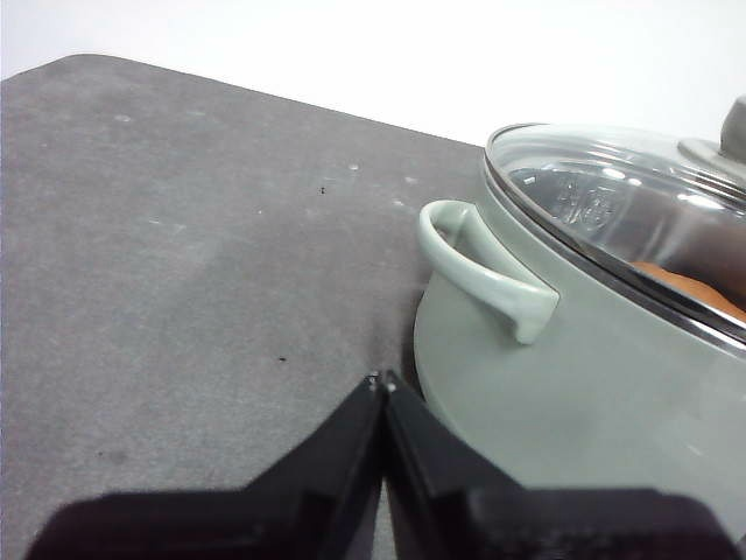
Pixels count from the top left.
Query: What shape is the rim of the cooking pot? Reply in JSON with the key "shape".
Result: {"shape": "round"}
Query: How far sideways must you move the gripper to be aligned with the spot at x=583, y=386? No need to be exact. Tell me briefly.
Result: Probably 7 cm right.
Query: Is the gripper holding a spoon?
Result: No, the gripper isn't holding a spoon.
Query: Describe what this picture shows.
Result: A pale green pot with a clear lid sits on a dark grey surface against a white background, with the dark gripper in the foreground.
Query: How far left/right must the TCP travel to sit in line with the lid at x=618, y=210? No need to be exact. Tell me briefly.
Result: About 15 cm right, I think.
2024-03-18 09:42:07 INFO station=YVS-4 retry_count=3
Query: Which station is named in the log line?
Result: The station is YVS-4.
